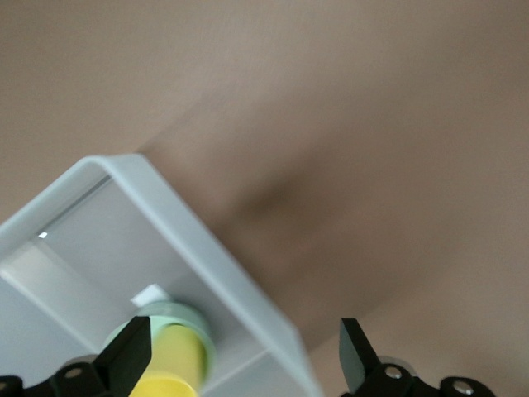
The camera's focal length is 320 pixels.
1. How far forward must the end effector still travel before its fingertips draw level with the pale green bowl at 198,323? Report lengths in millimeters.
196 mm.
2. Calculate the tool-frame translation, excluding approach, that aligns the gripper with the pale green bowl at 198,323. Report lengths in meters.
Left by 0.069 m; down by 0.096 m.
